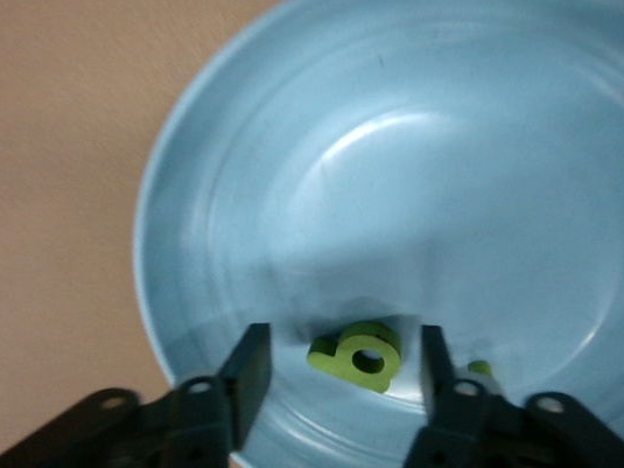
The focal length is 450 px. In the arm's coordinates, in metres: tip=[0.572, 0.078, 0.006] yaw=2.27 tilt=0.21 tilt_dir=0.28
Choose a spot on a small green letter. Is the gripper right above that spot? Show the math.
Small green letter: pixel (358, 355)
Where the gripper would land: (344, 363)
Error right in the picture ≈ 0.005 m
Error up in the picture ≈ 0.001 m
Picture right, in the arm's axes = (cos(yaw), sin(yaw)) = (cos(2.27), sin(2.27)) = (-0.644, 0.765)
Picture up, in the arm's axes = (-sin(yaw), cos(yaw)) = (-0.765, -0.644)
Move = error right × picture right + error up × picture up = 0.005 × (-0.644, 0.765) + 0.001 × (-0.765, -0.644) = (-0.004, 0.003) m
Goal = tip + move = (0.572, 0.078) + (-0.004, 0.003) = (0.568, 0.081) m
Length of the move = √((-0.004)² + 0.003²) = 0.005 m
Lined up (within 0.02 m)? 0.005 < 0.02, so yes
